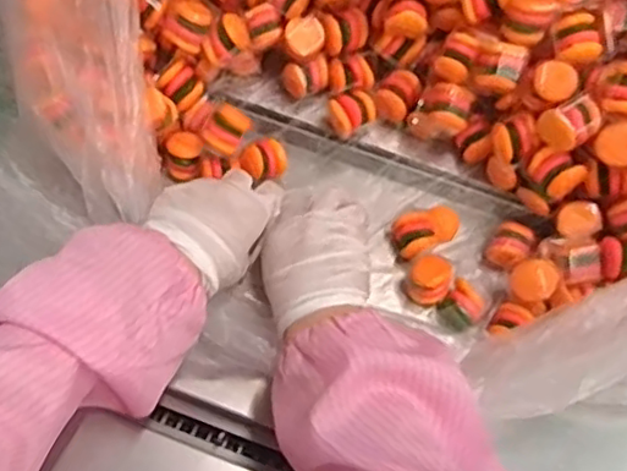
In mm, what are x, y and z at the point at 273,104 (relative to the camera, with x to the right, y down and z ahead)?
(-35, -105, 589)

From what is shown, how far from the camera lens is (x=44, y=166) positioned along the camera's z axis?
0.52 metres

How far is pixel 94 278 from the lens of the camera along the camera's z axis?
40.4cm

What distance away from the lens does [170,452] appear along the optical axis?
0.49 meters

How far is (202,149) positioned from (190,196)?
0.269 feet

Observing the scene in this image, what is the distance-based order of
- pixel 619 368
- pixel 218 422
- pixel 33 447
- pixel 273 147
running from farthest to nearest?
pixel 273 147 → pixel 218 422 → pixel 619 368 → pixel 33 447

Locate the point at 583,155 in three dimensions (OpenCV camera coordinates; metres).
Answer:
(0.186, -0.053, 0.539)

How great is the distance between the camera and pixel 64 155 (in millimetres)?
497

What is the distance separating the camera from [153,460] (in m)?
0.48

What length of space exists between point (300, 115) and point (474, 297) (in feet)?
0.65

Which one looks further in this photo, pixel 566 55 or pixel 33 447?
pixel 566 55

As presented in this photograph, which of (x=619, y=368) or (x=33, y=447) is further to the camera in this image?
(x=619, y=368)

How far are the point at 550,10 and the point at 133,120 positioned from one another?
29.0 cm

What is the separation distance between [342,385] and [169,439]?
0.16 metres

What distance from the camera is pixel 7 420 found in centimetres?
35.3

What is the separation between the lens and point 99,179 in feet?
1.58

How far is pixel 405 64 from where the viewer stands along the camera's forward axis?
579 millimetres

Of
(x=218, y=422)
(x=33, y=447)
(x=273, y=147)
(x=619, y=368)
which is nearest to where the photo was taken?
(x=33, y=447)

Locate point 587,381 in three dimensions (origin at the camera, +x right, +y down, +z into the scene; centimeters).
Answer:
(16.9, 9.2, 46.4)

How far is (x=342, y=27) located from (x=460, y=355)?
0.876 ft

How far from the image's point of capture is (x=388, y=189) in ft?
1.92

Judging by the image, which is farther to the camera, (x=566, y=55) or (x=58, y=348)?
(x=566, y=55)
